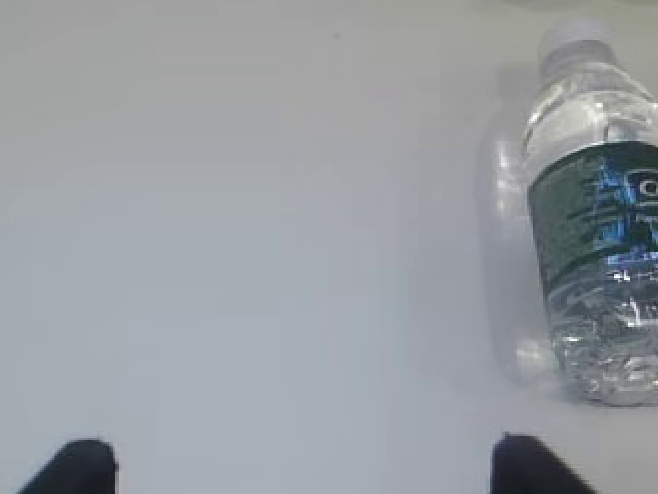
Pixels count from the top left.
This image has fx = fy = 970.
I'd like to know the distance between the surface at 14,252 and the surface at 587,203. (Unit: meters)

About 0.242 m

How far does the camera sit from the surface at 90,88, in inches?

About 19.2 in

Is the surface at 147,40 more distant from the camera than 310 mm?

Yes

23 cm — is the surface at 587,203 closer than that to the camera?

No

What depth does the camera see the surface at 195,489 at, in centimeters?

About 35.4 cm

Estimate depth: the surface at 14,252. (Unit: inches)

About 16.7 in

